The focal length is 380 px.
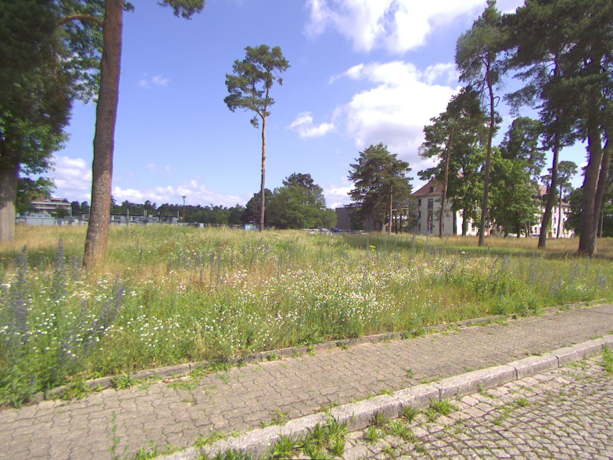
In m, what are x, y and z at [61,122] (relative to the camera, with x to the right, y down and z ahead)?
(-7.20, -3.03, 11.07)

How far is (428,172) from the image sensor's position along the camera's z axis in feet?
200

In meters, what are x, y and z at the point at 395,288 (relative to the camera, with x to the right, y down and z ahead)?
(1.42, 0.91, 6.05)

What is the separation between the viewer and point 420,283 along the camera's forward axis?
6.73 m

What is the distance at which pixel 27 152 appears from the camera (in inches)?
796

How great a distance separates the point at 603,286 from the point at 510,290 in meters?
3.54

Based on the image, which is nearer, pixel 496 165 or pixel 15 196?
pixel 15 196

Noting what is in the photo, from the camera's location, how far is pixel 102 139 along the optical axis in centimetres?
1053

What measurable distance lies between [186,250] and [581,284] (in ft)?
38.4

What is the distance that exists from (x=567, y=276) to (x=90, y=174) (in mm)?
12049

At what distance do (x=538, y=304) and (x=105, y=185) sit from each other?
36.1 ft

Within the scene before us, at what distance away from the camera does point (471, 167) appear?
182 ft

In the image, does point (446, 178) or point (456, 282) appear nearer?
point (456, 282)

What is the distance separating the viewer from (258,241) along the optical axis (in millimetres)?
15392

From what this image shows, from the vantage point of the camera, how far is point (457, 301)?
6445 mm

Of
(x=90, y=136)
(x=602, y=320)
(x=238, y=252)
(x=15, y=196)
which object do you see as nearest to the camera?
(x=602, y=320)

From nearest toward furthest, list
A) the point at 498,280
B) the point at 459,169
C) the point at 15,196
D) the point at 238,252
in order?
1. the point at 498,280
2. the point at 238,252
3. the point at 15,196
4. the point at 459,169

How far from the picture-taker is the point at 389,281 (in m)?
6.69

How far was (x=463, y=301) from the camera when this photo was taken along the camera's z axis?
6305mm

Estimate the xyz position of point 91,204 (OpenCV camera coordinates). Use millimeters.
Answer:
(-6037, -694, 10574)

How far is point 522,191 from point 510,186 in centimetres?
233

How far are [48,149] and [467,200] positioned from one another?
5148cm

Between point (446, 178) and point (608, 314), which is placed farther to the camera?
point (446, 178)
